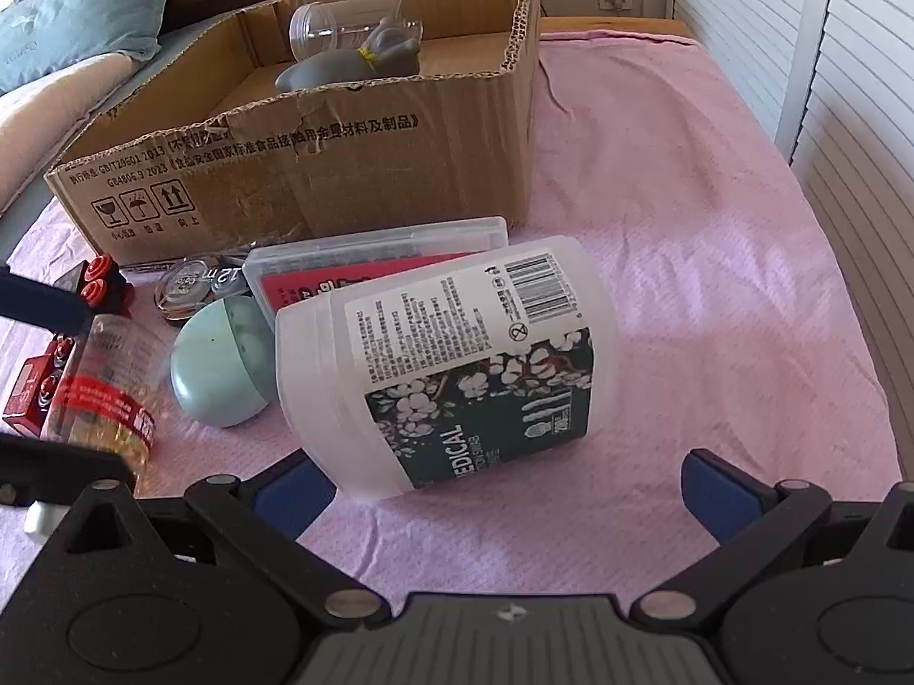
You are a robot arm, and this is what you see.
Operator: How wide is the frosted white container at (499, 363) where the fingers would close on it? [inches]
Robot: 3
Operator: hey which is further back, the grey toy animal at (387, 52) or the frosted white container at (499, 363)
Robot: grey toy animal
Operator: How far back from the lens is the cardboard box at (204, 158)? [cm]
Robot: 20
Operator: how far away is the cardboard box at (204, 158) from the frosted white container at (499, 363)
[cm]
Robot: 17
